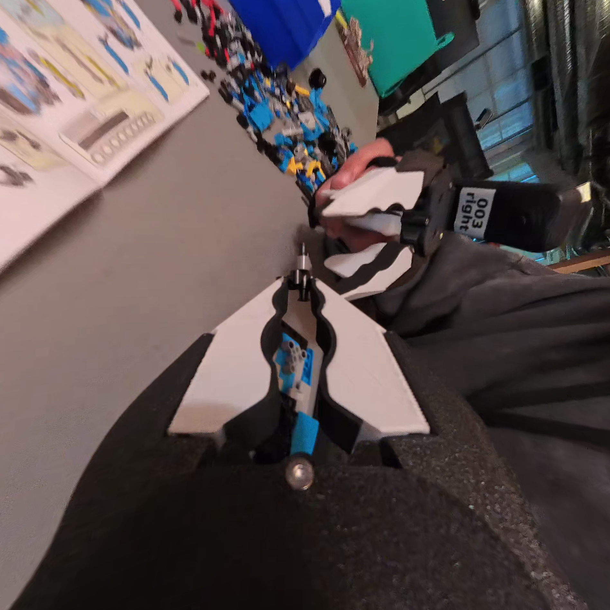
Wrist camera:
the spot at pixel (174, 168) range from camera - 9in
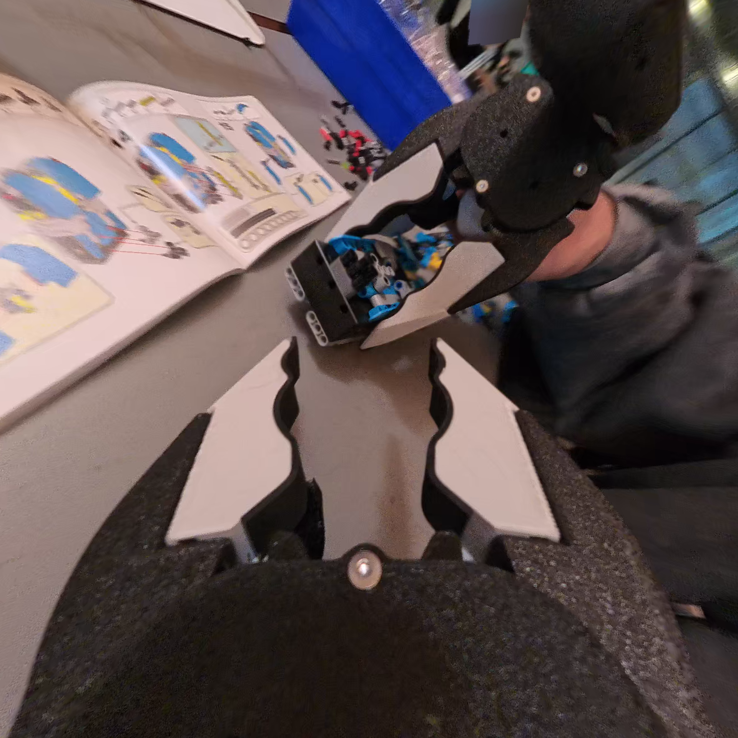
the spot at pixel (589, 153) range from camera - 6in
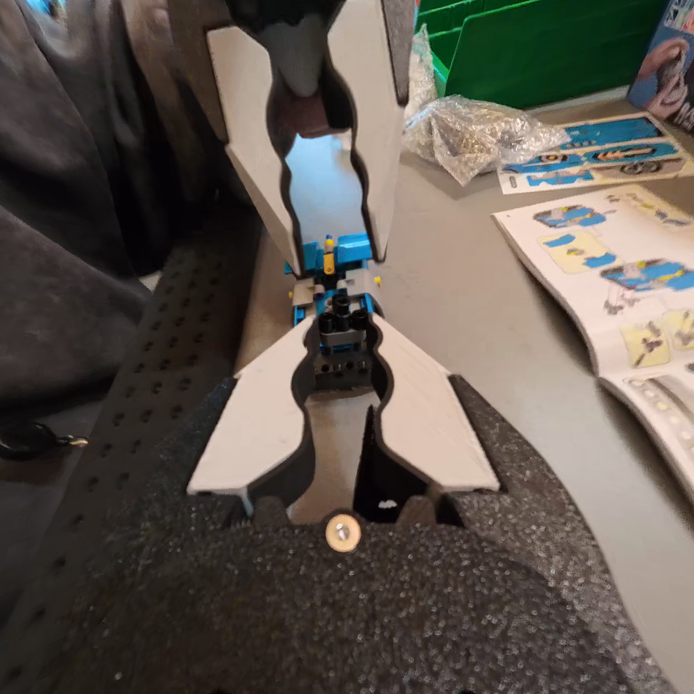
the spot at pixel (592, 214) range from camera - 10in
